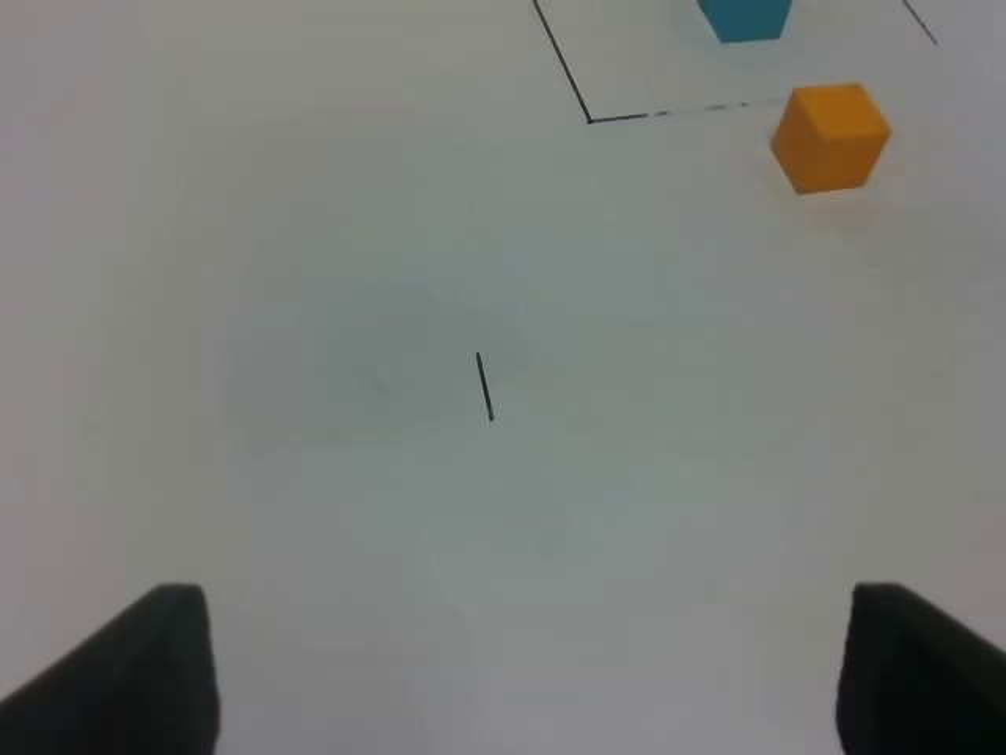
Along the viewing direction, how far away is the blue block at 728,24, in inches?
Estimated at 23 in.
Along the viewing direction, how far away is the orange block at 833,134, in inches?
Estimated at 19 in.
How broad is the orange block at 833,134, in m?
Probably around 0.06 m.
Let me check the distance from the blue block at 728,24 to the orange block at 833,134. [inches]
Roughly 5 in in a straight line.
